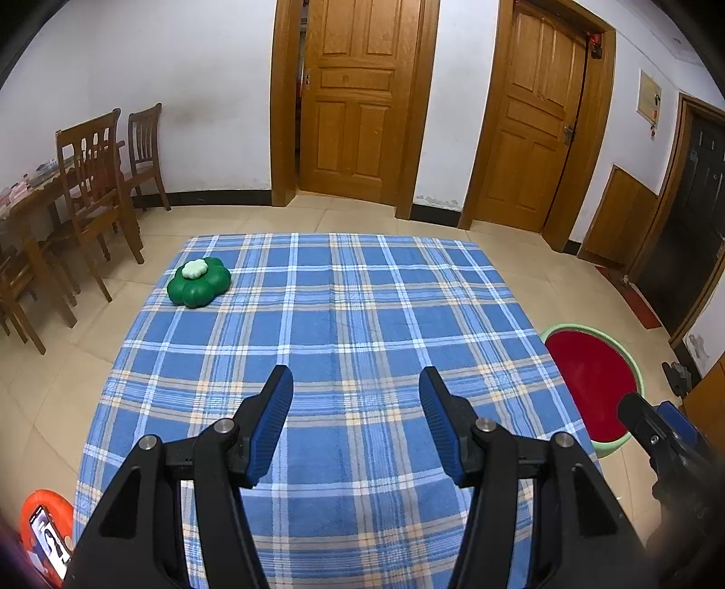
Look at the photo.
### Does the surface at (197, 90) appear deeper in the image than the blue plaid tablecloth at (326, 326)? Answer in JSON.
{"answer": true}

